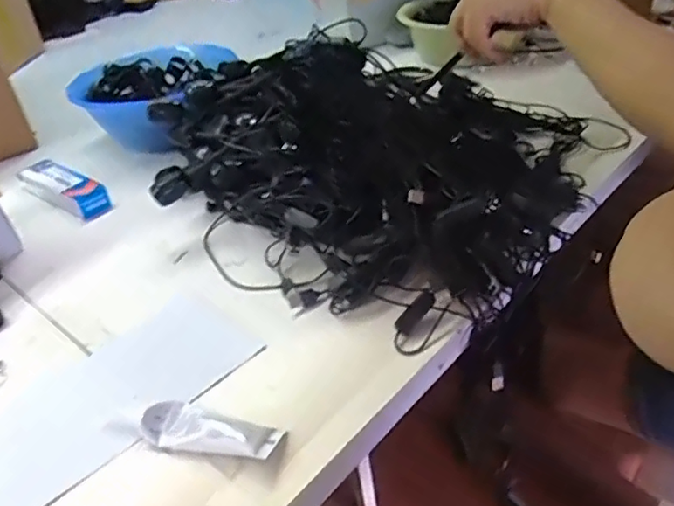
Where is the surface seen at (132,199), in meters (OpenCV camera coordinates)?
(-0.263, -0.068, 0.772)

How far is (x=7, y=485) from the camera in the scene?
440mm

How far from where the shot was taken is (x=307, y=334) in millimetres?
531

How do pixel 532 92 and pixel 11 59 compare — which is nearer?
pixel 532 92

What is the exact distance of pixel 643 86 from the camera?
46.1 cm

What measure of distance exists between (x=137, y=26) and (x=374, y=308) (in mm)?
1335

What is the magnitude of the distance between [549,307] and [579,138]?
0.894 ft

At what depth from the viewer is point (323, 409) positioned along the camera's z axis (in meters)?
0.46

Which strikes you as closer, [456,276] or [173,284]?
[456,276]

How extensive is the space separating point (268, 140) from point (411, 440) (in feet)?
2.45

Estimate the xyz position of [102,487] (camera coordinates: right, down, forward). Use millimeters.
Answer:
(-171, 171, 438)

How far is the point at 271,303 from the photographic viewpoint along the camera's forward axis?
568mm

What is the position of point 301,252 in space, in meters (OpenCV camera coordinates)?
(-0.035, -0.001, 0.595)

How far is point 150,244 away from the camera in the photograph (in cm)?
68.5

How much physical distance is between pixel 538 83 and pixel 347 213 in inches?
14.59

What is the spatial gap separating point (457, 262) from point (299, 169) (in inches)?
7.61

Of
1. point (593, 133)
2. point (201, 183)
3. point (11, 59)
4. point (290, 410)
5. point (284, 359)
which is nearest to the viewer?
point (290, 410)

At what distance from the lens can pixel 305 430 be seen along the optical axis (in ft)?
1.47

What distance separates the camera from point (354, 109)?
600mm

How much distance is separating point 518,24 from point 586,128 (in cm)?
25.0

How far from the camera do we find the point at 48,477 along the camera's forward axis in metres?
0.44

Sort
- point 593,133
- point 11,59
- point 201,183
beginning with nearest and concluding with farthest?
point 201,183
point 593,133
point 11,59

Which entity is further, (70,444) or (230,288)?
(230,288)
